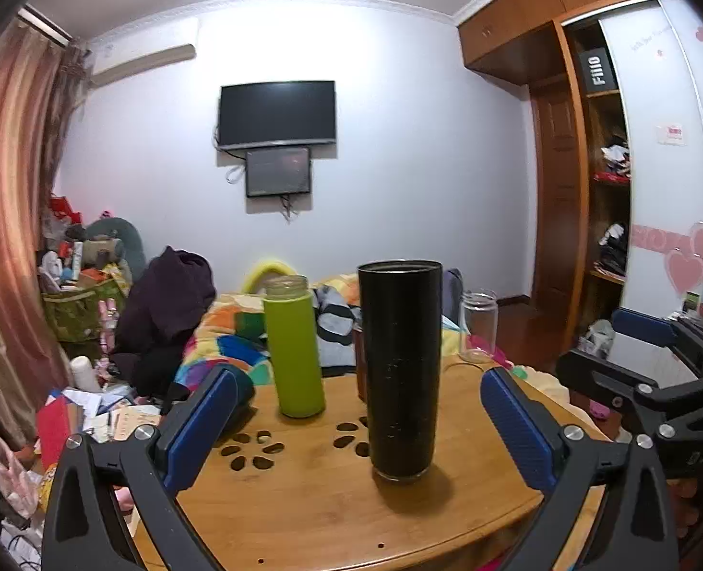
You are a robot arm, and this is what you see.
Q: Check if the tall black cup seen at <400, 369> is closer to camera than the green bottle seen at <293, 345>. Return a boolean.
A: true
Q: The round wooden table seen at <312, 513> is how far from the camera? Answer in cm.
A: It's about 20.4 centimeters away.
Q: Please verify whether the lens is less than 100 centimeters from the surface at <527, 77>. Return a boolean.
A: false
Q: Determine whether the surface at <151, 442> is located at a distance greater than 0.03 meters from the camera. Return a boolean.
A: true
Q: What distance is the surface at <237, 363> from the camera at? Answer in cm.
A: 69.4 centimeters from the camera.
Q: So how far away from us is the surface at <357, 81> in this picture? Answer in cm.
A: That's 163.4 centimeters.
